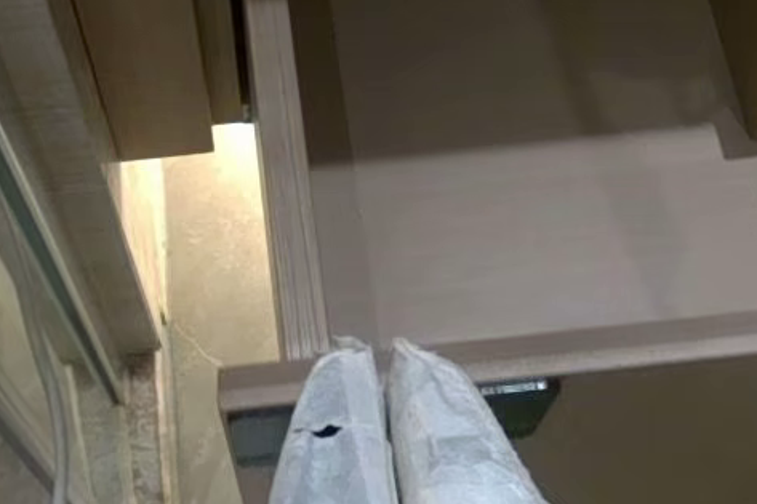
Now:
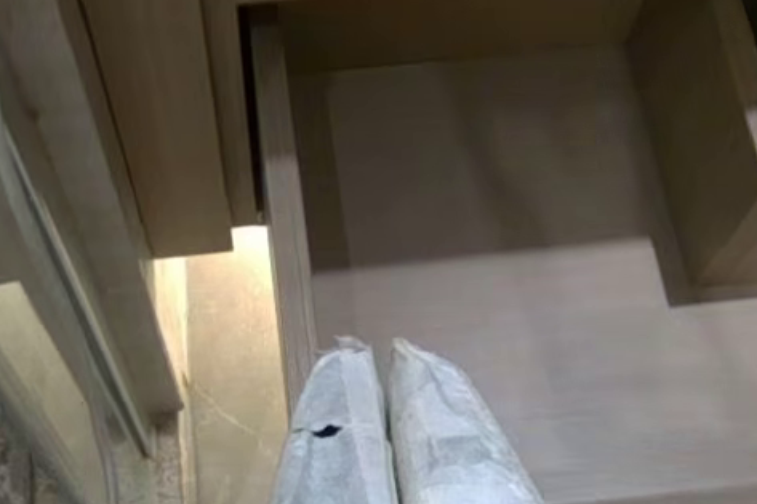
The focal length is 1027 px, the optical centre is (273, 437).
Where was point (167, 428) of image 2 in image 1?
[141, 370]
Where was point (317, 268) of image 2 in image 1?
[316, 176]
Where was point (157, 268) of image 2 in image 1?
[125, 173]
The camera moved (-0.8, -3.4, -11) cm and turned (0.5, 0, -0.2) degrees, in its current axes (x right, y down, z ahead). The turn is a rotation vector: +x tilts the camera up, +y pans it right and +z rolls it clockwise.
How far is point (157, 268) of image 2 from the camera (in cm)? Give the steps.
Match in image 1: (125, 173)
Lens distortion: small
With the camera's turn undone = (125, 173) rotated by (-0.5, 0, 0.2) degrees = (126, 182)
Disparity in y = 182 − 268 = -86 px
Pixels from centre = 182 − 437 = -255 px
Depth = (focal length × move down − pixels from centre × move ahead) / disparity = (1027 × (-3.4) − (-255) × (-11)) / (-86) = (-3491.8 − 2805) / (-86) = -6296.8 / (-86) = 73.2 cm
